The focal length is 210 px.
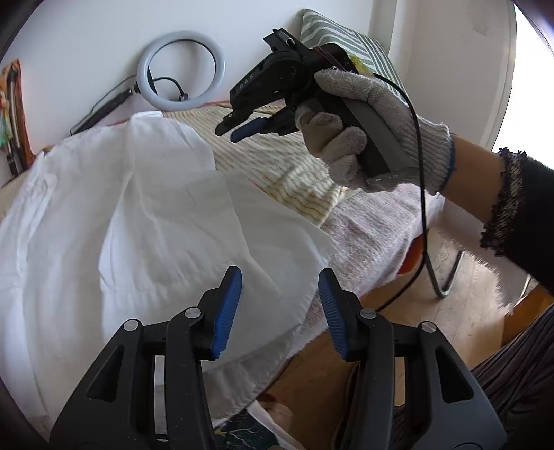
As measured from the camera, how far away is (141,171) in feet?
0.64

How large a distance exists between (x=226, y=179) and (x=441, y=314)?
754 mm

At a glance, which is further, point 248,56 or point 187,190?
point 248,56

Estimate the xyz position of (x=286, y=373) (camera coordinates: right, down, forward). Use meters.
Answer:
(0.022, 0.332, 0.375)

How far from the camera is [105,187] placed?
179 millimetres

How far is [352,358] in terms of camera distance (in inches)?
2.39

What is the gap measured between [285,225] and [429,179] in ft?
0.40

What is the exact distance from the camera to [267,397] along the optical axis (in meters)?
0.33

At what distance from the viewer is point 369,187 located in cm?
14.7

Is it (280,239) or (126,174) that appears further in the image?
(126,174)

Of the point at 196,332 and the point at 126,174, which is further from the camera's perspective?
the point at 126,174

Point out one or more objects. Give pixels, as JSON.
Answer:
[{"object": "wooden floor", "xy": [478, 280]}, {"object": "striped cushion", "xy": [350, 42]}, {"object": "bright window", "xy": [530, 69]}]

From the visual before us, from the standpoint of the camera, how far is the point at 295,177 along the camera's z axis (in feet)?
0.74

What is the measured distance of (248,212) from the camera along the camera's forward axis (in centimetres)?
17.0

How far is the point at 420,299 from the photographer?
1.771 feet

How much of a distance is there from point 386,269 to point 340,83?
16.6 centimetres

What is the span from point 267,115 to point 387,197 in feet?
1.04

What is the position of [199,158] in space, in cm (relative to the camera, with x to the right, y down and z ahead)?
(-9.2, -7.5, 23.5)
